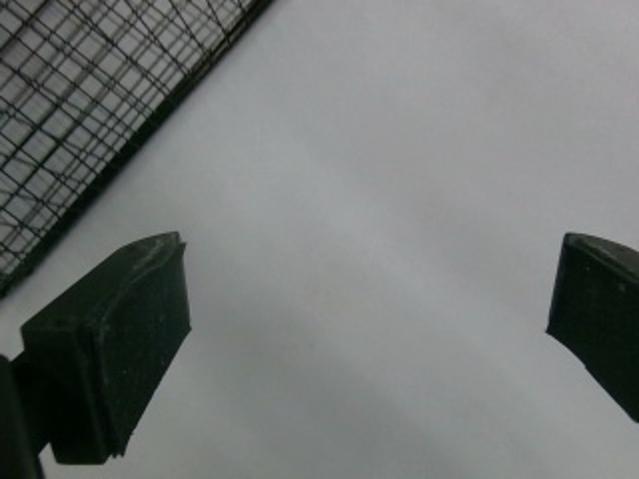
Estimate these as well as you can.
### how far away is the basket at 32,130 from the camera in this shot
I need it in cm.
It's 19.8 cm away.

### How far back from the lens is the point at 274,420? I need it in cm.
19.6 cm.

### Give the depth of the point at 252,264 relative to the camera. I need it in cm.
Close to 20.2 cm.

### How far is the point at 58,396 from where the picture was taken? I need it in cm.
Roughly 6.6 cm.

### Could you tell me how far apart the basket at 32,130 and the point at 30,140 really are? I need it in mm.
Roughly 22 mm.

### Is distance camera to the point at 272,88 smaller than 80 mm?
no

